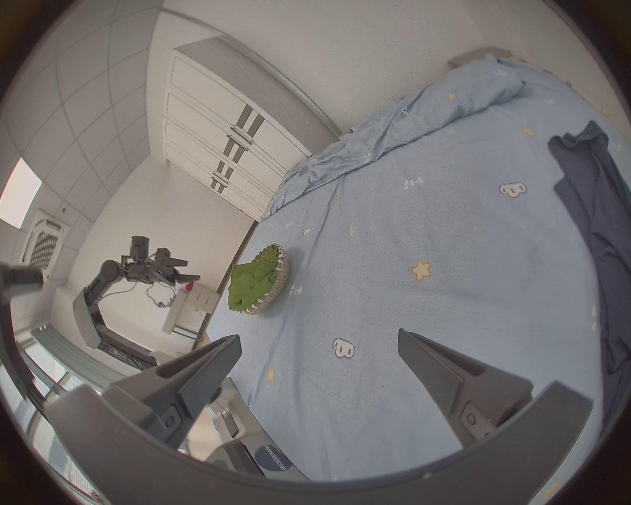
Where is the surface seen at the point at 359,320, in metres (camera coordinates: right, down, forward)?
(0.082, 0.125, 0.301)

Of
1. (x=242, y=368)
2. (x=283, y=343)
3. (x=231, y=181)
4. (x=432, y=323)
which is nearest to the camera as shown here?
(x=432, y=323)

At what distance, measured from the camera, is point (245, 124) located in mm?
1129

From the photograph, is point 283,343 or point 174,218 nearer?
point 283,343

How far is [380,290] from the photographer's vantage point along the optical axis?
0.304m

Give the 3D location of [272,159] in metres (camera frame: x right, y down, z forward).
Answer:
(-0.388, -0.853, 1.410)

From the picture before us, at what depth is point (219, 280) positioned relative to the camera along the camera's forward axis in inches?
111.40

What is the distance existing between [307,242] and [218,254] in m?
2.791

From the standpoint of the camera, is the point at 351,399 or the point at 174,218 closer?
the point at 351,399

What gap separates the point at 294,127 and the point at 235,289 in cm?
129.8

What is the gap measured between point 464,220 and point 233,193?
2396 millimetres

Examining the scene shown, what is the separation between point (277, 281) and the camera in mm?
490

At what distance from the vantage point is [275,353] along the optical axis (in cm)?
40.9

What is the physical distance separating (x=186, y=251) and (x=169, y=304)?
103.2cm

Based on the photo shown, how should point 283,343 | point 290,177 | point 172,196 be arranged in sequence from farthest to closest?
point 172,196
point 290,177
point 283,343

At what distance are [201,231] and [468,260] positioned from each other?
10.803 ft

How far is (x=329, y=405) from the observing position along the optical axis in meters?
0.238

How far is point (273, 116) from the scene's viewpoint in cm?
104.4

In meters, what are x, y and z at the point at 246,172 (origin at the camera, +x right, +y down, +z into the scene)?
(-0.739, -0.868, 1.658)

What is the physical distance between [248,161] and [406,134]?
4.948ft

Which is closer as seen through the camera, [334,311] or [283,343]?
[334,311]

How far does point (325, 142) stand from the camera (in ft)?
4.481

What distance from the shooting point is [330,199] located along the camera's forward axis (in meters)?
0.642
